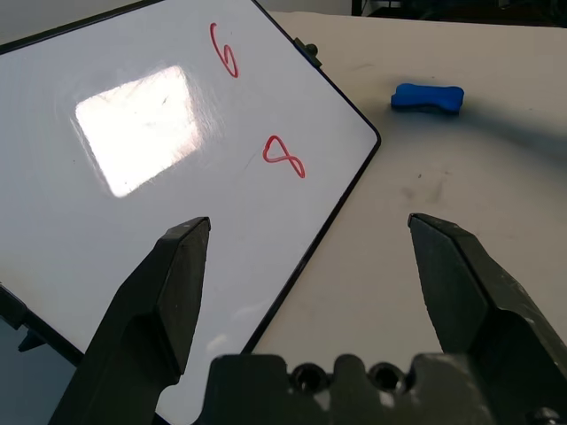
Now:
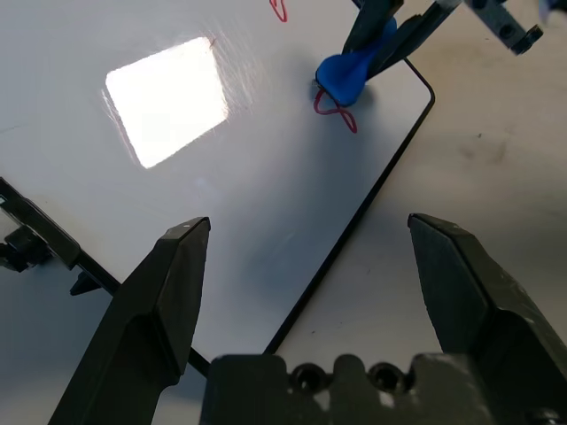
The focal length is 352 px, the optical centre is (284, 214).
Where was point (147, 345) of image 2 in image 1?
on the gripper
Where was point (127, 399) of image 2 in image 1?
on the gripper
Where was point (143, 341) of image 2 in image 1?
on the gripper
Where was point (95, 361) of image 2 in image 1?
on the gripper
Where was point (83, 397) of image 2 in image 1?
on the gripper
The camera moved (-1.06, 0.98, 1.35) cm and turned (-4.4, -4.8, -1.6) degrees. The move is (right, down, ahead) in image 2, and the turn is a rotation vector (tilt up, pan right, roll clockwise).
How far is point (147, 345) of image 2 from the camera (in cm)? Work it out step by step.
Match in image 1: it moves with the camera, so can't triangulate
Depth ≈ 7.7 cm
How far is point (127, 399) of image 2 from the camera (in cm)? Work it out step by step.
Match in image 1: it moves with the camera, so can't triangulate
Depth ≈ 7.0 cm
